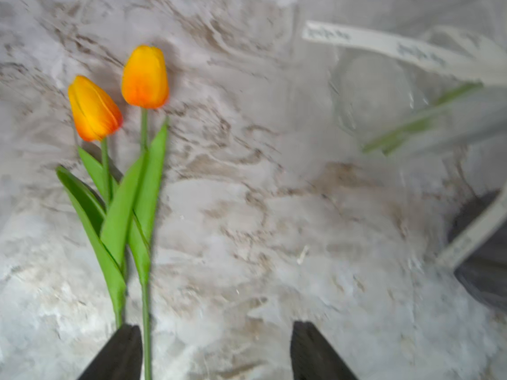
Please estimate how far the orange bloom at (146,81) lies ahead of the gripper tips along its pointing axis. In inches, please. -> 6.3 inches
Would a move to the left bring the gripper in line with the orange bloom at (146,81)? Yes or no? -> yes
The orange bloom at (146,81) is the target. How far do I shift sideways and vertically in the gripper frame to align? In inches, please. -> left 2.2 inches; up 1.7 inches
